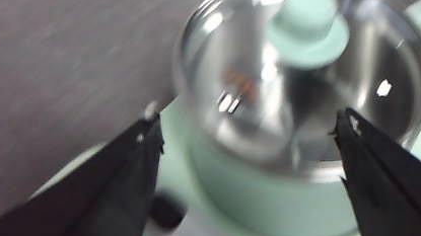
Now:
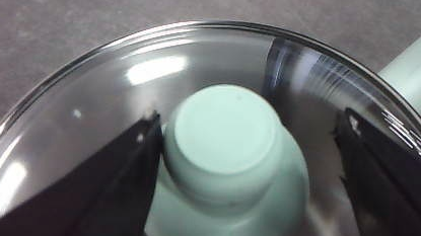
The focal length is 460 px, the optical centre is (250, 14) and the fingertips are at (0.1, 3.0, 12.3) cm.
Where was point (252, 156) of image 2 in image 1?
[322, 12]
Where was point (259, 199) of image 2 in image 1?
[324, 36]
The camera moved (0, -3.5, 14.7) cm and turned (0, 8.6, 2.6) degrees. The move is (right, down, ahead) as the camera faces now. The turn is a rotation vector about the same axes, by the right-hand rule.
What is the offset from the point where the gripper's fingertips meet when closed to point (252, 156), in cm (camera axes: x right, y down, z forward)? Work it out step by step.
Match in image 1: (322, 12)
Lens distortion: small
Corrected for the turn = (322, 12) rotated by (0, -8.6, -2.6) degrees = (252, 10)
Parallax in y = 10 - 156 = -146 px
Pixels from centre = 10 - 14 = -4 px
Depth = (focal length * move down - pixels from centre * move ahead) / parallax = (460 * (-3.5) - (-4) * 14.7) / (-146) = (-1610 - (-58.8)) / (-146) = -1551.2 / (-146) = 10.6 cm
Right of the camera = (x - centre x) * depth / focal length = (252 - 250) * 10.6 / 460 = 0.0 cm
Down from the camera = (y - centre y) * depth / focal length = (156 - 14) * 10.6 / 460 = 3.3 cm
Offset = (right, down, depth) - fingertips = (0.0, 3.3, 10.6) - (0.1, 3.0, 12.3) = (-0.1, 0.3, -1.7) cm
If I closed now, would that point be between the fingertips? yes
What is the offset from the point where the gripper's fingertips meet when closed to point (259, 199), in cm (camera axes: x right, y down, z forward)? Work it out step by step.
Match in image 1: (324, 36)
Lens distortion: small
Corrected for the turn = (324, 36) rotated by (0, -8.6, -2.6) degrees = (255, 34)
Parallax in y = 34 - 199 = -165 px
Pixels from centre = 34 - 14 = 20 px
Depth = (focal length * move down - pixels from centre * move ahead) / parallax = (460 * (-3.5) - 20 * 14.7) / (-165) = (-1610 - 294) / (-165) = -1904 / (-165) = 11.5 cm
Right of the camera = (x - centre x) * depth / focal length = (259 - 250) * 11.5 / 460 = 0.2 cm
Down from the camera = (y - centre y) * depth / focal length = (199 - 14) * 11.5 / 460 = 4.6 cm
Offset = (right, down, depth) - fingertips = (0.2, 4.6, 11.5) - (0.1, 3.0, 12.3) = (0.1, 1.6, -0.8) cm
If I closed now, would that point be between the fingertips? maybe
